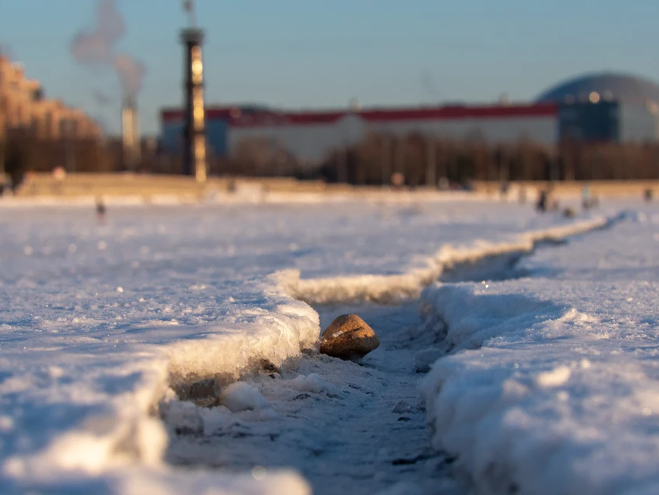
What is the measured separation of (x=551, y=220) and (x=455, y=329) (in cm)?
2964

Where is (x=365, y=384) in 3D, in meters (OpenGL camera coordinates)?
(0.31, -1.19, -8.24)

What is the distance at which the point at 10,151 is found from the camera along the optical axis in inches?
3005

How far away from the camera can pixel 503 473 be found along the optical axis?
4.94m

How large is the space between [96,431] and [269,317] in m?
3.80

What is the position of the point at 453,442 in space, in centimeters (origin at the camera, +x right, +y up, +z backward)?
(73, -116, -564)

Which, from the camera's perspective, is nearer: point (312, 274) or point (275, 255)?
point (312, 274)

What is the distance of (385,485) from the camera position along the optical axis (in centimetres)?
563

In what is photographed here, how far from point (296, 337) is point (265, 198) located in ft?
180

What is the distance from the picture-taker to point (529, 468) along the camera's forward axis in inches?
186

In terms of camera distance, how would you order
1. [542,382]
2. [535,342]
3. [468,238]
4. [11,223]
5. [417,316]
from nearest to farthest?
[542,382] → [535,342] → [417,316] → [468,238] → [11,223]

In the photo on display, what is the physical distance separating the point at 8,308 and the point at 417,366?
169 inches

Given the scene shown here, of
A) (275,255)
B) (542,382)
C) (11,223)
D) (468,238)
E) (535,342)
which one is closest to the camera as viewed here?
(542,382)

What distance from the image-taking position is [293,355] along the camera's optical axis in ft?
27.2

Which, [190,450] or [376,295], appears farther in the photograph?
[376,295]

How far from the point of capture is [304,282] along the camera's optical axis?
43.0 feet

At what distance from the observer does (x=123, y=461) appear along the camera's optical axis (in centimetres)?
475

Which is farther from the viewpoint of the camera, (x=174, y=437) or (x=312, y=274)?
(x=312, y=274)

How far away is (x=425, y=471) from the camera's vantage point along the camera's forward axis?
582cm

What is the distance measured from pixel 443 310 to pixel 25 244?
46.8 feet

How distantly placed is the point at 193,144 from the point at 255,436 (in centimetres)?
6786

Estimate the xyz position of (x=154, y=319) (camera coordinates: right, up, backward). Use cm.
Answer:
(-158, -66, -860)

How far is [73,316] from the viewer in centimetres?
901
